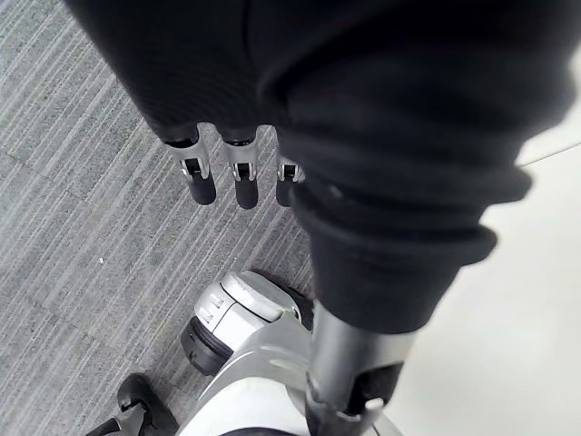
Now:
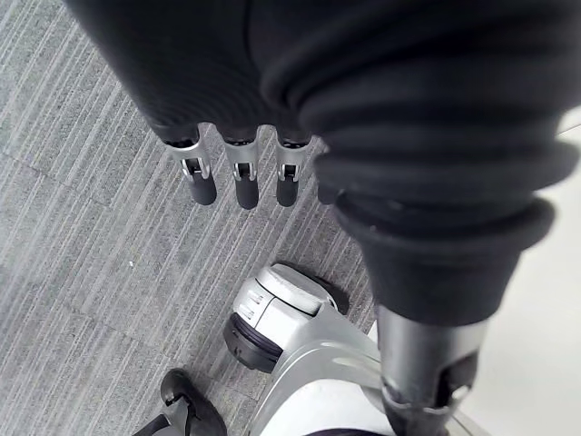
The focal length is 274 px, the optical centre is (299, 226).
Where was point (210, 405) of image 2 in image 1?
[169, 414]
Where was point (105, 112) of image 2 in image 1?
[92, 107]
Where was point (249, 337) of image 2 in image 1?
[206, 341]
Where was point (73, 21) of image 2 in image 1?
[69, 17]
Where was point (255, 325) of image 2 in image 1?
[213, 330]
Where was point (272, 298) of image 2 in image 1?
[233, 303]
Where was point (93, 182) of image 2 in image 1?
[71, 174]
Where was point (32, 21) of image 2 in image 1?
[28, 13]
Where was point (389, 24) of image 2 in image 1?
on the gripper
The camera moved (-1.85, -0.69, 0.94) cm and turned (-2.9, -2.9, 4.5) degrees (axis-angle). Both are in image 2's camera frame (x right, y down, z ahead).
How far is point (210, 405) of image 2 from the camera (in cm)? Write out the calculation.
Match in image 1: (169, 414)
Lens distortion: small
With the camera's turn undone = (169, 414) rotated by (2.9, 2.9, -4.5) degrees = (203, 399)
Parallax in x = 203 - 210 = -7 px, too small to triangulate
Estimated depth ≈ 56.8 cm
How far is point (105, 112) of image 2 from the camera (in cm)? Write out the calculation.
Match in image 1: (92, 107)
Lens distortion: small
With the camera's turn undone = (92, 107) rotated by (2.9, 2.9, -4.5) degrees = (100, 111)
Parallax in x = 100 - 105 = -5 px, too small to triangulate
Estimated depth ≈ 56.6 cm
